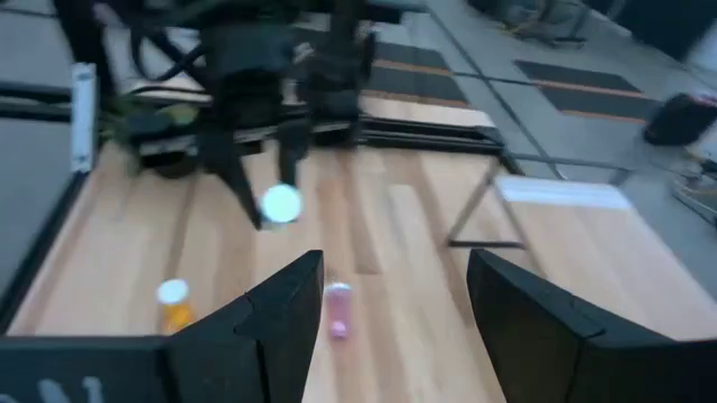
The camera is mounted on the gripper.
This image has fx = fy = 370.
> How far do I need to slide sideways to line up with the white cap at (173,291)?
Left 0.199 m
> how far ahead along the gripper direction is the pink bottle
0.286 m
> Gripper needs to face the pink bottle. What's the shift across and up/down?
Left 0.042 m; down 0.203 m
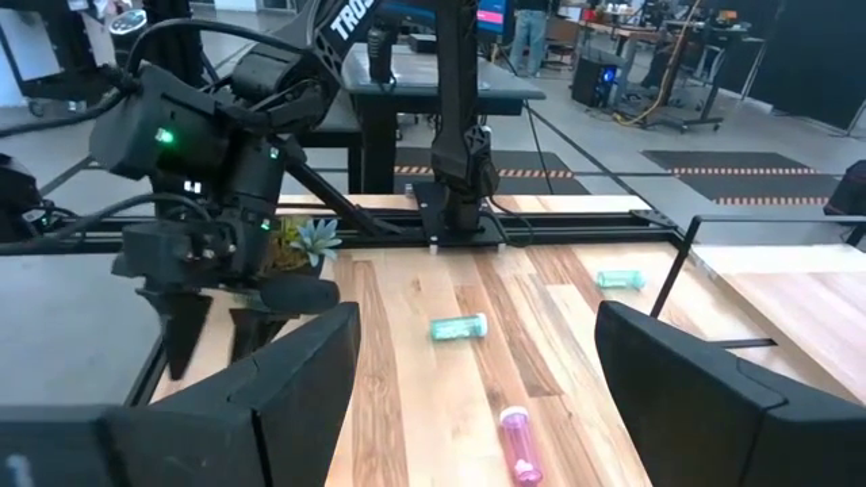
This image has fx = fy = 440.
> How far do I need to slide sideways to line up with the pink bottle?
Right 0.062 m
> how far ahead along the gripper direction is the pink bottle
0.200 m
